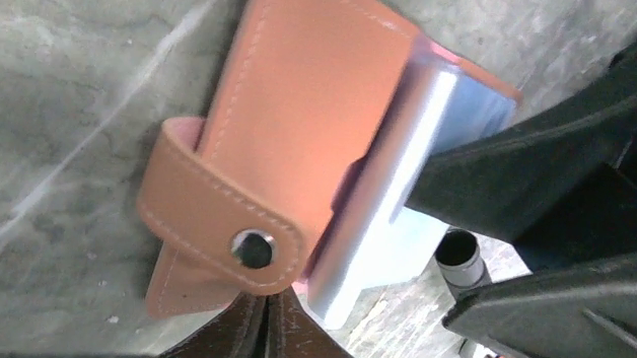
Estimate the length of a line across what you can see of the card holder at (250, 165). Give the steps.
Real size: about 4.7 cm
Edges: (186, 117), (336, 192)
Size in pixels = sqrt((336 - 186)^2 + (192 - 117)^2) = 168 px
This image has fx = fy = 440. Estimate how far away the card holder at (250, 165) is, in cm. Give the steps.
Depth = focal length * real size / size in pixels = 440 * 4.7 / 168 = 12.3 cm
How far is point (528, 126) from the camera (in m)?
0.16
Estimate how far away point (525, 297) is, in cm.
11.1
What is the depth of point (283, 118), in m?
0.11
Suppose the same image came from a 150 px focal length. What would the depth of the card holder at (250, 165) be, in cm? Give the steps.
Depth = focal length * real size / size in pixels = 150 * 4.7 / 168 = 4.2 cm
